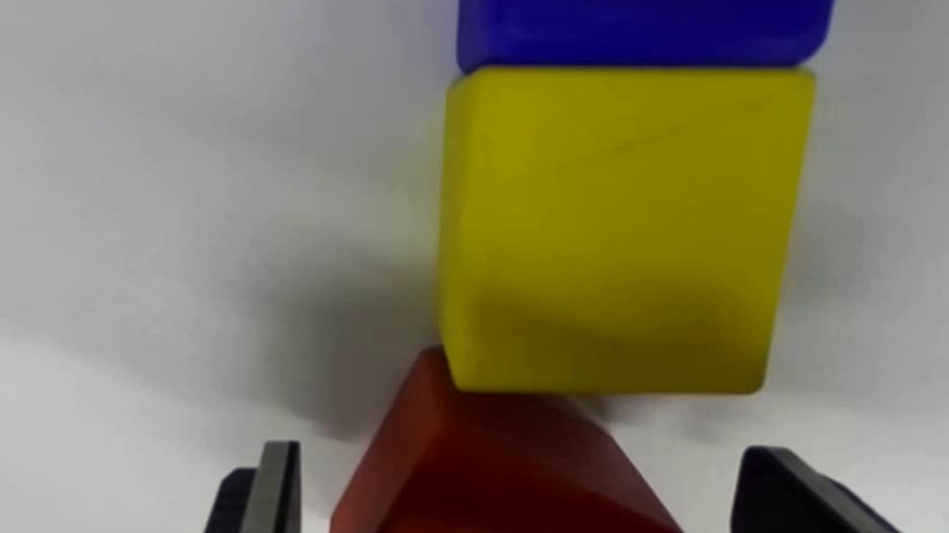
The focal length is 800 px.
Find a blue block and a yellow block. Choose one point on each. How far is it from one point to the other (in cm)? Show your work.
Blue block: pixel (560, 8), depth ≈ 11.3 cm
Yellow block: pixel (622, 169), depth ≈ 11.8 cm
Gap across the image ≈ 2.4 cm
Depth gap = 11.8 − 11.3 = 0.5 cm
Distance = √(gap across the image² + depth gap²) = √(2.4² + 0.5²) = 2.5 cm
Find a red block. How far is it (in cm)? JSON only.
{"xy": [503, 527], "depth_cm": 13.8}
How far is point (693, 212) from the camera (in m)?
0.120
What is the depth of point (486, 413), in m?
0.150
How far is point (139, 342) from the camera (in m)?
0.180
